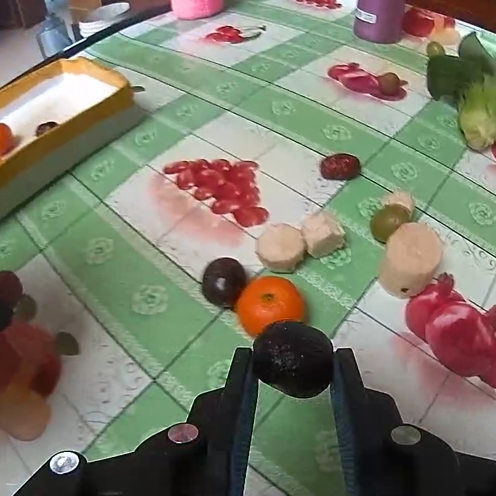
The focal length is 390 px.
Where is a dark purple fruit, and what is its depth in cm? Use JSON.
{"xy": [224, 281], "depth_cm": 20.9}
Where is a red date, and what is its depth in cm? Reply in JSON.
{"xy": [339, 166], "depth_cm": 27.1}
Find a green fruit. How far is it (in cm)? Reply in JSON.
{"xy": [389, 220], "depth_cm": 23.6}
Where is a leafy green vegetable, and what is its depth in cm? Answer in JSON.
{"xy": [484, 94], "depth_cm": 29.8}
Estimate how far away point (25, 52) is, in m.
2.19
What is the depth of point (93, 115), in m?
0.27
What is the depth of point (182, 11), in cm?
46.7
